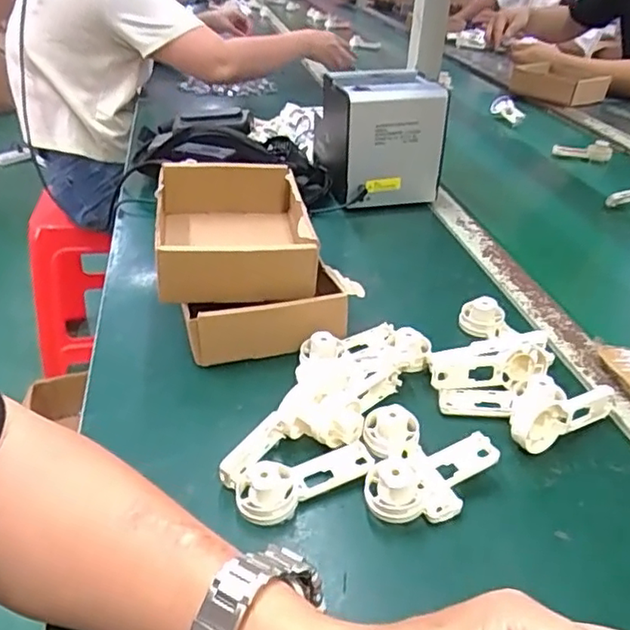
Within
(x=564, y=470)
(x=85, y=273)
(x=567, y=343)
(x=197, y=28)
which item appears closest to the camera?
(x=564, y=470)

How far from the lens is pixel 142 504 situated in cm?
31.4

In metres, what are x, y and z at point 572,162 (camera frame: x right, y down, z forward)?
(0.456, -0.271, 1.072)

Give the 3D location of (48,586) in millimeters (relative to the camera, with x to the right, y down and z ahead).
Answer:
(-133, 136, 303)

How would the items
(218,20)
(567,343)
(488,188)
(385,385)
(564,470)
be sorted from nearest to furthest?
(564,470) → (385,385) → (567,343) → (488,188) → (218,20)

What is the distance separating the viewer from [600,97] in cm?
142.5

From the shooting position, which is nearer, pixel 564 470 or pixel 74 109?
pixel 564 470

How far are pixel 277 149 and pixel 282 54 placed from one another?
1.913 feet

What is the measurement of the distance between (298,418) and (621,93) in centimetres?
147.8

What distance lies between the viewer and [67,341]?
1.472 m

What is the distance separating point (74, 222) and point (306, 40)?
2.050 ft

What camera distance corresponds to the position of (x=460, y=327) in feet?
1.830

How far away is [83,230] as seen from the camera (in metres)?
1.304

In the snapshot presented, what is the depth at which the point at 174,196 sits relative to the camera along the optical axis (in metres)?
0.612

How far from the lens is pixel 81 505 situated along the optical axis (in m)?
0.312

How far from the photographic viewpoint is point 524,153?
1.155 m

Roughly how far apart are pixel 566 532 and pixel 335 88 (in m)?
0.560

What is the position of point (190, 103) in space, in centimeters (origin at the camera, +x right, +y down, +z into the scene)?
(-26.5, -45.2, 128.8)

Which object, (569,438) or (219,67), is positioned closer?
(569,438)

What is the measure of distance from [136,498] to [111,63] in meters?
1.057

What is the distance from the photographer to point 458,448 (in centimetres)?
41.3

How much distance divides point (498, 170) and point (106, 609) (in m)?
1.104
